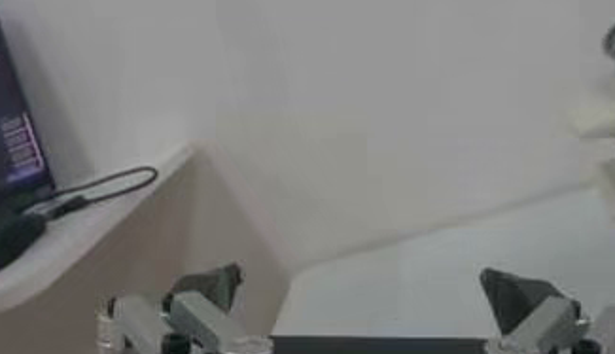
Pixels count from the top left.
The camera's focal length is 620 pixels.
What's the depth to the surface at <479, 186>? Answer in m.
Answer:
0.729 m or so.
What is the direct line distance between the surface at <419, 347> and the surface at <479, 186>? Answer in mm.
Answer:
They're about 583 mm apart.
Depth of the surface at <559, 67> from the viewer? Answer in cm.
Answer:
Its depth is about 66.2 cm.
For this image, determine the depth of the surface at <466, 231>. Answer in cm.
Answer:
71.8 cm or so.
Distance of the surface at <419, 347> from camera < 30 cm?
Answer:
yes
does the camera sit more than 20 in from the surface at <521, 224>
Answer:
yes
